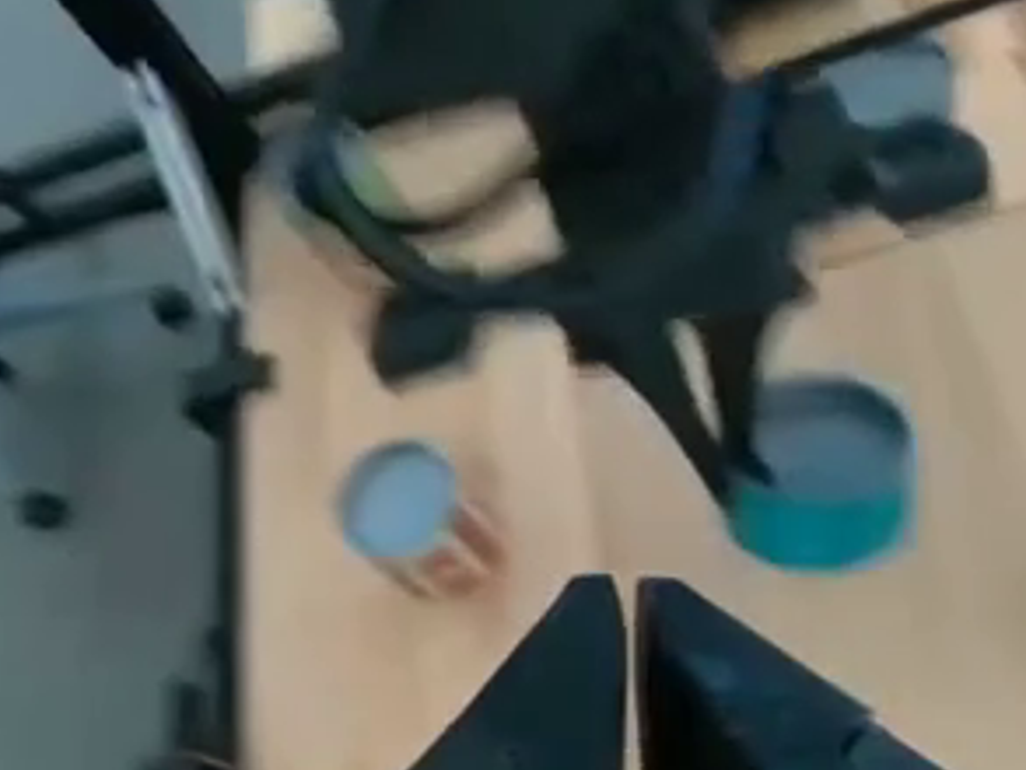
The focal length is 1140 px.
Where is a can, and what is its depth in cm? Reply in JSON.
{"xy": [418, 526], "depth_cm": 53.5}
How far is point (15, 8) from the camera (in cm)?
253.9
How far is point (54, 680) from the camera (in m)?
1.65
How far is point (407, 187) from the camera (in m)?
0.72
